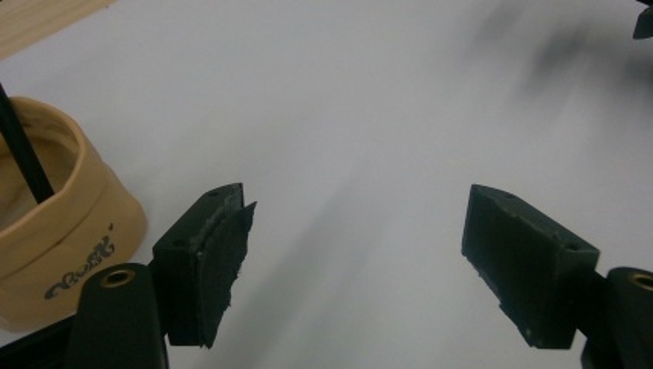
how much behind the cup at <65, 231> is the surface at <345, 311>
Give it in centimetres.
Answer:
6.0 cm
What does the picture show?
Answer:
It shows an open, dark gripper over a pale surface, with a tan cup holding a dark stick on the left.
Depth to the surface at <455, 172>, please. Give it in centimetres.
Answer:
24.9 cm
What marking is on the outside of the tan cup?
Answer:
Dark, curly lettering
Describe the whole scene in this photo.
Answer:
Two dark gripper fingers are held apart above a plain pale surface. On the left is a tan cup-like container with a thin dark stick in it, partly cut off by the edge of the photo. A strip of light wood shows in the top left corner, and there are soft shadows on the surface.
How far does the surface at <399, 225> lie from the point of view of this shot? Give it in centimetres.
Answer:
22.3 cm
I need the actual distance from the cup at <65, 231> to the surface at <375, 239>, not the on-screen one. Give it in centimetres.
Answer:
16.0 cm
